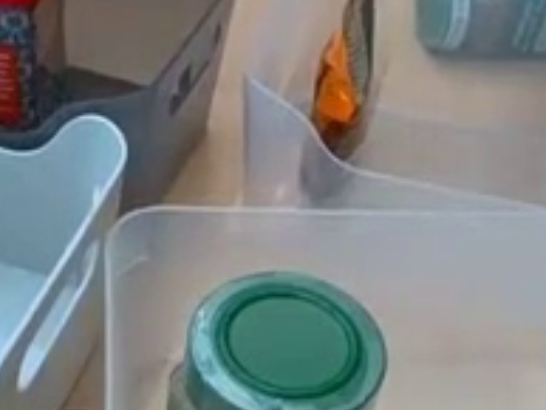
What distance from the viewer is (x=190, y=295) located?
1.024 feet

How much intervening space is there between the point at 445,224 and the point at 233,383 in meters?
0.140

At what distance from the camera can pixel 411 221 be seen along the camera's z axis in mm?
309

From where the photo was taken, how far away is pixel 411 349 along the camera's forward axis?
0.343 m

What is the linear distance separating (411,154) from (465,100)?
60 millimetres

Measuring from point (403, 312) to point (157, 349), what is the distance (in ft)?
0.293

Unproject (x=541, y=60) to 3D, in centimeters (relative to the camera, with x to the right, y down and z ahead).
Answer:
(14.3, -7.6, 51.7)

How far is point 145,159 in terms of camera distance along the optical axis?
0.343m

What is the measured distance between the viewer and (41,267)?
347 mm

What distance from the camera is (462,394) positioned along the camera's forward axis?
1.111ft

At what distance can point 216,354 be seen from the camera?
0.197m

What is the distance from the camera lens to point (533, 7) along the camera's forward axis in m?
0.501

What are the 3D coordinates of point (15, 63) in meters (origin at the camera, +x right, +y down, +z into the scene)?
(-0.104, -0.057, 0.370)

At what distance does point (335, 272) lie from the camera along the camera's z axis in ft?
1.036

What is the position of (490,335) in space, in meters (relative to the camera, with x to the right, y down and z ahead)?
(0.080, 0.049, 0.344)
